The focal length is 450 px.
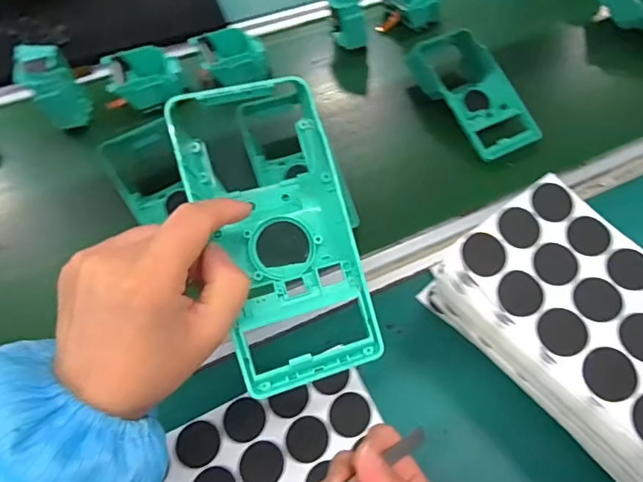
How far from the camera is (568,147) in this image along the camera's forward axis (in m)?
0.753

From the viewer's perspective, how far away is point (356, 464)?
244 mm

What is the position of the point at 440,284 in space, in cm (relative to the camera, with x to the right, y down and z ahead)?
(9.1, 3.3, 32.9)

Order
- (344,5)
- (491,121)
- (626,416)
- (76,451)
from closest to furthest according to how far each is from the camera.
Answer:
(76,451) → (626,416) → (491,121) → (344,5)

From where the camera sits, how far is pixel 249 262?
0.275 meters

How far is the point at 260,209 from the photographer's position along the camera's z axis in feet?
0.967

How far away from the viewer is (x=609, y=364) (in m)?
0.256

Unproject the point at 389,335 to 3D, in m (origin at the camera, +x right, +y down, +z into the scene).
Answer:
(0.063, 0.085, 0.394)

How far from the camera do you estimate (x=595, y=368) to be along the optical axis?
0.840 ft

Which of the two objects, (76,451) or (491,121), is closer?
(76,451)

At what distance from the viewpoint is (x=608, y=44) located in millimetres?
653

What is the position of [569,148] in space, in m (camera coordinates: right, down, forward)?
(0.445, -0.164, 0.753)

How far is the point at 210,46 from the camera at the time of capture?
24.61 inches

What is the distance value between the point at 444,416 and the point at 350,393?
8.3cm

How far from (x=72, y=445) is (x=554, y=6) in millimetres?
912

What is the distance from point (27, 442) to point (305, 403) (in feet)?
0.684

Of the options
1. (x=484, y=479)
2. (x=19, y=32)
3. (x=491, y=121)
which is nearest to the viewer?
(x=484, y=479)

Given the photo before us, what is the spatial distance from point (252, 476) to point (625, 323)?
0.955ft

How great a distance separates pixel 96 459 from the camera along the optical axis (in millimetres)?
201

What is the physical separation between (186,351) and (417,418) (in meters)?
0.228

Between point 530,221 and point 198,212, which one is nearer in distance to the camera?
point 198,212

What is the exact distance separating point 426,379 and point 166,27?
0.675 m
